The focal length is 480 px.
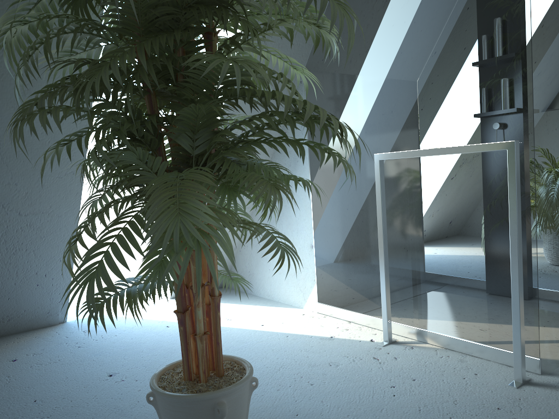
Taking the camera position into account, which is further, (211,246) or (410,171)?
(410,171)

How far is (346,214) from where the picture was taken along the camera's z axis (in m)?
2.50

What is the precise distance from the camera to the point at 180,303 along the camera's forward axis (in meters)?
1.30

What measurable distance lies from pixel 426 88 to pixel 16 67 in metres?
1.65

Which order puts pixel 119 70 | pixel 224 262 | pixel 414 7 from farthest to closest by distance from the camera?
pixel 414 7, pixel 119 70, pixel 224 262

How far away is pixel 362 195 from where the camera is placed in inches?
94.6

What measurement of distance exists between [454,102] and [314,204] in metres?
0.99

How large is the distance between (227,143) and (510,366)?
1.46 m

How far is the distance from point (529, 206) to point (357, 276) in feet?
3.12

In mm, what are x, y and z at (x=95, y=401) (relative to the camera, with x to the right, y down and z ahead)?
(-683, 715, 1799)

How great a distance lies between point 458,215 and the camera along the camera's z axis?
6.53ft

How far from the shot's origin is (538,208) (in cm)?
271

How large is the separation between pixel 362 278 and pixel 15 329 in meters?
1.95

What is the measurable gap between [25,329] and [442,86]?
2.53 m

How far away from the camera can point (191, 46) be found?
1.26m

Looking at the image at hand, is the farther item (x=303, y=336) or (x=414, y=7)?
(x=303, y=336)

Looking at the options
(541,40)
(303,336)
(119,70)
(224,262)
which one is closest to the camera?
(224,262)

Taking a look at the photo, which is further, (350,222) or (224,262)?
(350,222)

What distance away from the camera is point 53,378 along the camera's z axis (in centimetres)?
204

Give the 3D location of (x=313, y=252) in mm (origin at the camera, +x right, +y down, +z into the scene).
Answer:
(190, 242, 2739)

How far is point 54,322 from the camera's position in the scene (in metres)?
2.83

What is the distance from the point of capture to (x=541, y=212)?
2702mm

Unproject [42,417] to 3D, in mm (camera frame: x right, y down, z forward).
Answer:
(-835, 731, 1704)
